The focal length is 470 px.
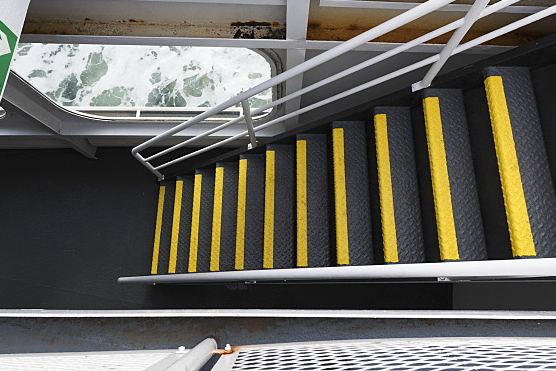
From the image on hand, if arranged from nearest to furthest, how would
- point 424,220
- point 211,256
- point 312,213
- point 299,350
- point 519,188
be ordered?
point 299,350
point 519,188
point 424,220
point 312,213
point 211,256

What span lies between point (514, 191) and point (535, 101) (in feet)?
1.92

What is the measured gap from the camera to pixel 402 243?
2.52 meters

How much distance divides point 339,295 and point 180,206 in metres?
1.64

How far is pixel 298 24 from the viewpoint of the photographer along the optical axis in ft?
8.71

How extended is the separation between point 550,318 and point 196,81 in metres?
3.28

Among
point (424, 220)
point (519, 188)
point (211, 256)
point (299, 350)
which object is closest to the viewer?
point (299, 350)

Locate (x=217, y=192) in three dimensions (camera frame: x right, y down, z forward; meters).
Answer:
(-0.50, 0.05, 3.97)

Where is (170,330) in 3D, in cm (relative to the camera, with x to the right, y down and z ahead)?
(-37, 50, 169)

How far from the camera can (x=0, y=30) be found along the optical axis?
6.56ft

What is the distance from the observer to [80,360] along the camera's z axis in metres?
1.36

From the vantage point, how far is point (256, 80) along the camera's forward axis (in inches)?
162

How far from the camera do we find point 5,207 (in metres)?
4.45

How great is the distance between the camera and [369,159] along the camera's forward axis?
9.71ft

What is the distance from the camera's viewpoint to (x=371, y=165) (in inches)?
115

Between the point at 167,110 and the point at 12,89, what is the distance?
1295 mm

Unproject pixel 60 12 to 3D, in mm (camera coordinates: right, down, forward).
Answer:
(-1321, -1059, 2873)

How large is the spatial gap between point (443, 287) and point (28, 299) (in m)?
3.48

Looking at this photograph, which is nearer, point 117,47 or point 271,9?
point 271,9

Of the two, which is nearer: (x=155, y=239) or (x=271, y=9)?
(x=271, y=9)

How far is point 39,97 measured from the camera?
3.87m

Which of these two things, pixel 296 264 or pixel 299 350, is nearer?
pixel 299 350

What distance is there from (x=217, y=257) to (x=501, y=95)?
2370mm
